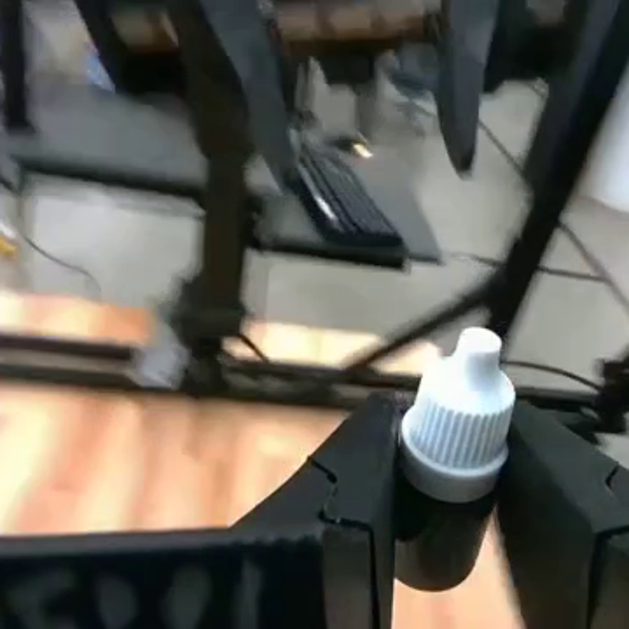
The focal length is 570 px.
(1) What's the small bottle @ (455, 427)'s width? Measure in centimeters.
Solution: 1.5 cm.
